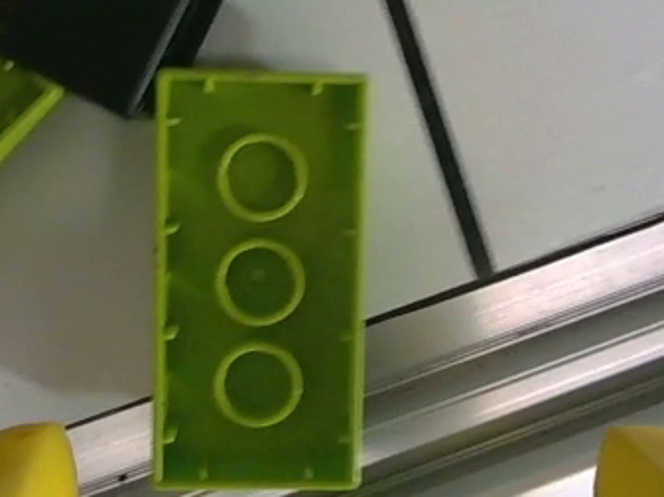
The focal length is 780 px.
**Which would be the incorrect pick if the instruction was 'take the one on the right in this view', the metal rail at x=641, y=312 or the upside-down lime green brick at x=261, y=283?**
The upside-down lime green brick.

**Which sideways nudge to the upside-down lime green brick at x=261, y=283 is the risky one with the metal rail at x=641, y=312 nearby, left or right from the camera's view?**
Right.

